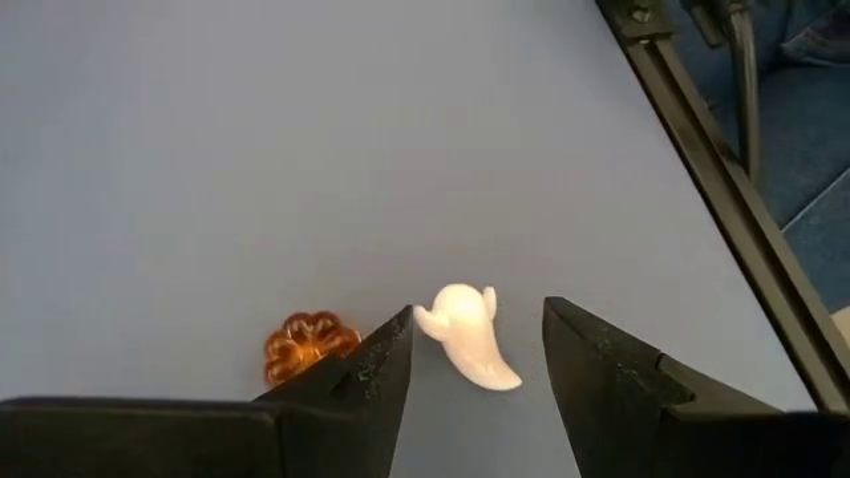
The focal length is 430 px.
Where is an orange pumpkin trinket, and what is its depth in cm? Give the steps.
Position in the image: (308, 347)
Edge pixels: (263, 359), (344, 323)
Apparent size = √((344 - 263)² + (359 - 323)²) = 89 px
True size ≈ 2.1 cm
Depth = focal length · true size / apparent size = 430 · 2.1 / 89 = 10.1 cm
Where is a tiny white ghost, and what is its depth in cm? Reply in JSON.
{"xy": [468, 337], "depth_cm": 11.5}
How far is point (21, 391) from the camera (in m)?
0.101
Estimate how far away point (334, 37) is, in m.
0.147
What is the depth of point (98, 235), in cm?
11.4
